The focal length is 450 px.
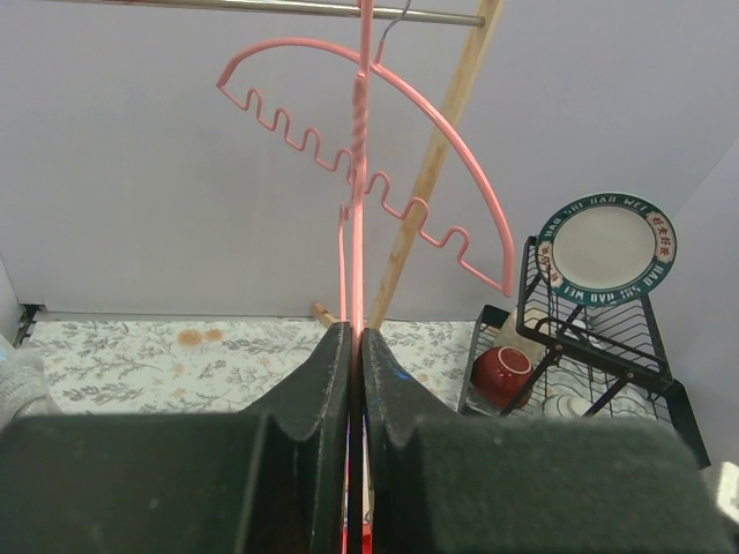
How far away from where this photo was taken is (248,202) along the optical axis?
2.352 ft

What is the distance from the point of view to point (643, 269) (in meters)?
0.712

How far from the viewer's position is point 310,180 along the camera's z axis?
713mm

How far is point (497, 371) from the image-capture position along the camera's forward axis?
2.530ft

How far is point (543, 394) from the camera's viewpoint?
32.58 inches

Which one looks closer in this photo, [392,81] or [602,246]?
[392,81]

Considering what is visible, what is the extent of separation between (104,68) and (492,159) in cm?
57.4

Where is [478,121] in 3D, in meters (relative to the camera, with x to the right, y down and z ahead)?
(0.184, -0.248, 0.701)

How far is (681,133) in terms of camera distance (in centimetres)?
78.5

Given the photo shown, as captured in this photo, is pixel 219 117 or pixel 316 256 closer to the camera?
pixel 219 117

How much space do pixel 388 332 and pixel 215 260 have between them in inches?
13.94

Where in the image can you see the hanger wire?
(357, 277)

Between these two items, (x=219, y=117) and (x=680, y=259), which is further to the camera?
(x=680, y=259)

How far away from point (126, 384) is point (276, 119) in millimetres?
453

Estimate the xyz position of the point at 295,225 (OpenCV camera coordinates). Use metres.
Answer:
(-0.110, -0.093, 0.761)

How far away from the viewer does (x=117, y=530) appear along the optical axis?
0.094ft

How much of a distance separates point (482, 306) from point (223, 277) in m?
0.530

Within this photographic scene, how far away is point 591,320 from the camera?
3.621 ft
